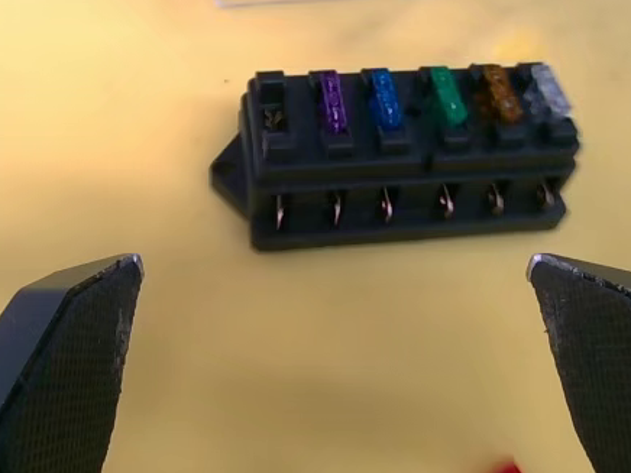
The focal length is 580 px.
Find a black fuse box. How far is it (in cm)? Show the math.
Position in the image: (432, 151)
Endpoints: (213, 162), (577, 150)
Apparent size = √((577 − 213)² + (162 − 150)²) = 364 px
True size ≈ 10.7 cm
Distance = focal length × true size / apparent size = 580 × 10.7 / 364 = 17.0 cm
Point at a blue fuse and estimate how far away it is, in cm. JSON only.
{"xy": [384, 100], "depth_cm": 16.3}
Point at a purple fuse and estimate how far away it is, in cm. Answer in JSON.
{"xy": [332, 99], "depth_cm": 16.5}
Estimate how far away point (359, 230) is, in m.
0.17
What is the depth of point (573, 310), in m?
0.09
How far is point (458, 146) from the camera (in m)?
0.16
